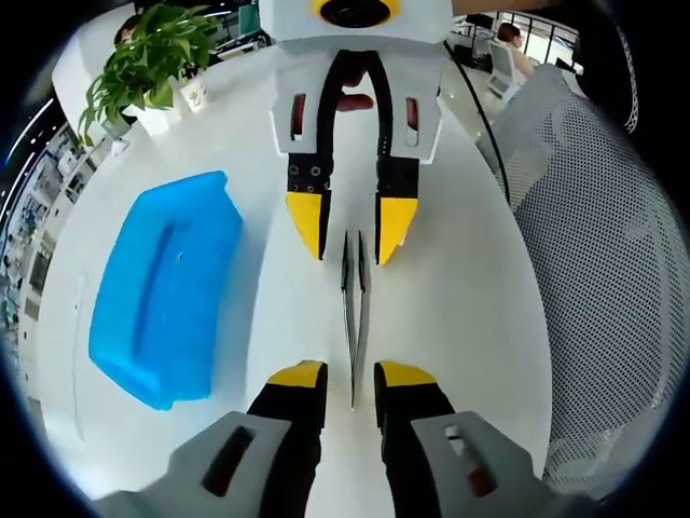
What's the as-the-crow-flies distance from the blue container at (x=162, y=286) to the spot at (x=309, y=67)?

20.7 cm

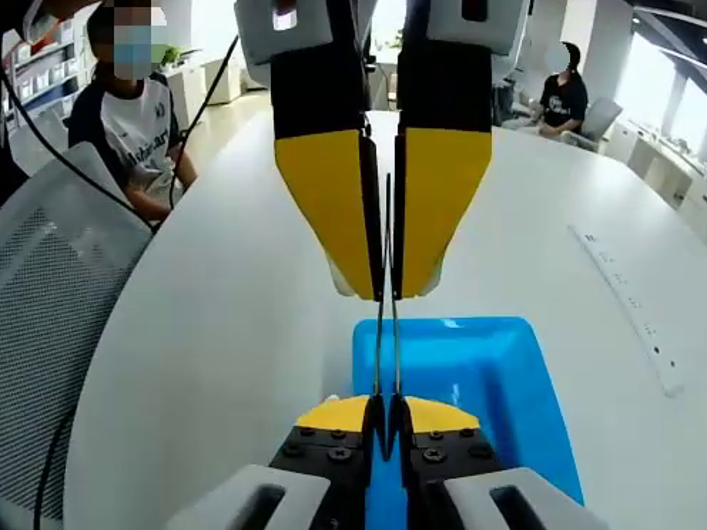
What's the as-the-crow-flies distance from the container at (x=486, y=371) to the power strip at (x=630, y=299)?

25.3 cm

